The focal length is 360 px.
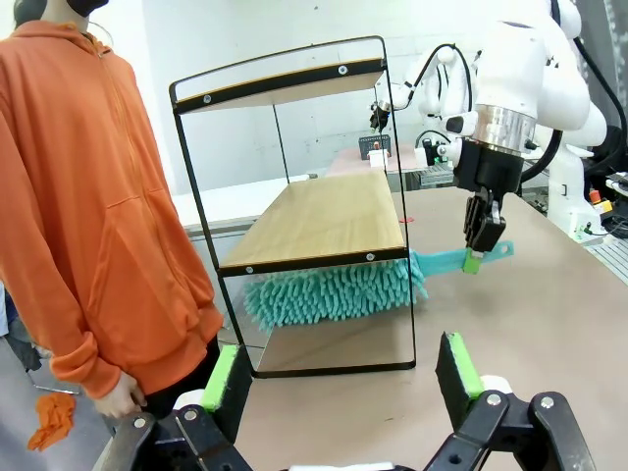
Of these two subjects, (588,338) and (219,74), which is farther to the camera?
(588,338)

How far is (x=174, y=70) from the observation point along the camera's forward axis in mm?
1962

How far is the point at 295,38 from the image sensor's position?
3.197 metres

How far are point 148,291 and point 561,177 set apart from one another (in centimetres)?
105.1

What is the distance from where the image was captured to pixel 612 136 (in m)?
1.877

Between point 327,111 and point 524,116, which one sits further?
point 327,111

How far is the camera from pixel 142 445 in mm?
80

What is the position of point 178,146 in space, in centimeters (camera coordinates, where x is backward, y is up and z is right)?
(-198.2, 56.6, -82.1)

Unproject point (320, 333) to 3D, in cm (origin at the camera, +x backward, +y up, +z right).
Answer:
(-50.2, -13.3, 0.8)

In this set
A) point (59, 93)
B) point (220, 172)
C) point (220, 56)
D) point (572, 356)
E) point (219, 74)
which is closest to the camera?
point (219, 74)

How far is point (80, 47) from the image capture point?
457mm

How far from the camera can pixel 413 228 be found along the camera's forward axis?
0.811 m

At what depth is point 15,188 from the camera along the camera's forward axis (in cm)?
35.7

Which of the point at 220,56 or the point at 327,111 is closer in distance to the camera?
the point at 220,56

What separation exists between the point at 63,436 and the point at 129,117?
5.488ft

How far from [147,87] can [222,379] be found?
205.9 centimetres

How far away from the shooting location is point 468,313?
0.478 m

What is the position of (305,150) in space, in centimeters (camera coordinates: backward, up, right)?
(-365.6, 94.8, -9.5)

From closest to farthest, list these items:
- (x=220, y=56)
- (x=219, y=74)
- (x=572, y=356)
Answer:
(x=219, y=74), (x=572, y=356), (x=220, y=56)

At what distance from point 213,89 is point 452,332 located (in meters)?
0.413

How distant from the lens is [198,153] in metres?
2.186

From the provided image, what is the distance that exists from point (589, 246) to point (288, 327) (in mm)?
892

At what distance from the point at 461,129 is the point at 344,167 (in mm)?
1742
